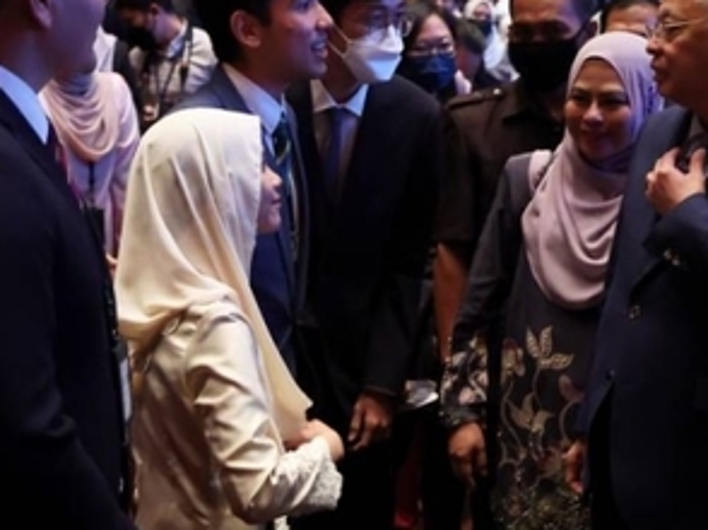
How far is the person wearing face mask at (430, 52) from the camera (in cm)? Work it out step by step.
Opposite edges: (417, 0), (442, 104)
Real span: about 36.0 cm
Apparent span = sqrt((442 - 417)^2 + (104 - 0)^2) = 107 px
Focal length: about 1280 px
Depth = focal length * real span / apparent span = 1280 * 36.0 / 107 = 430.7 cm
